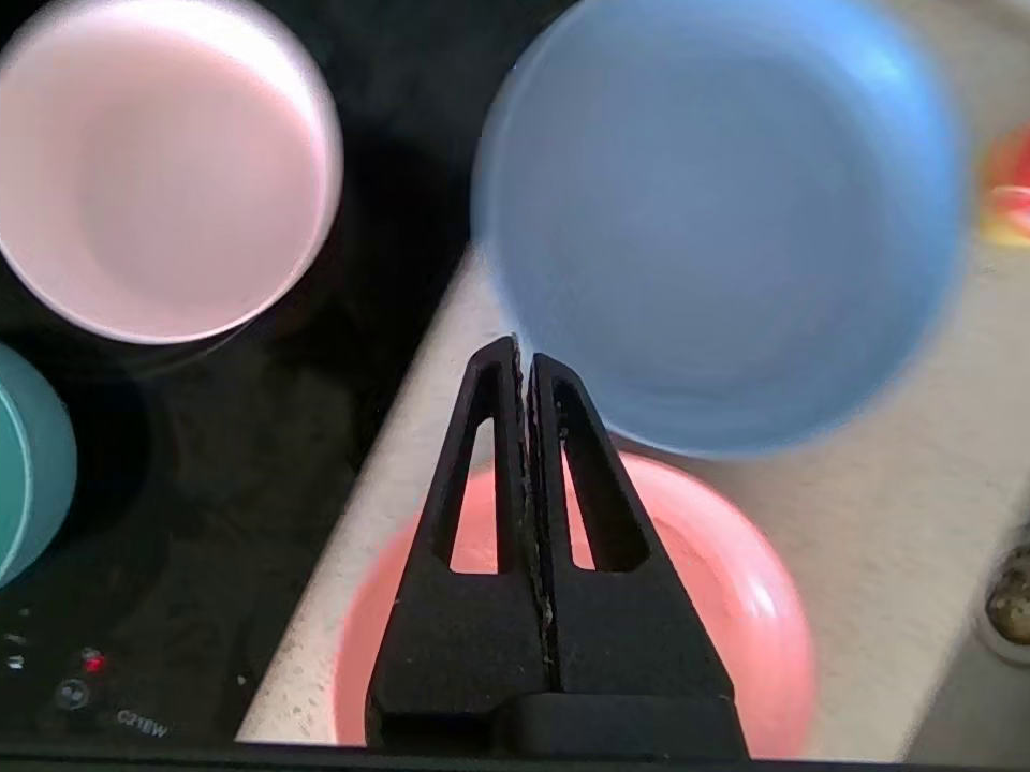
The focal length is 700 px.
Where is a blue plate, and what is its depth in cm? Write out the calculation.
Pixel: (715, 213)
Edge pixels: (473, 229), (970, 229)
Size in the image = 970 - 473 = 497 px
True size ≈ 21.4 cm
Depth = focal length * true size / size in the image = 700 * 21.4 / 497 = 30.1 cm
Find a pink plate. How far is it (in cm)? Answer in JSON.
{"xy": [749, 623], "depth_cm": 31.5}
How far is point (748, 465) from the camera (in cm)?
31.5
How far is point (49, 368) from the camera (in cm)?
28.9
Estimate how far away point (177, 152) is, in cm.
28.0
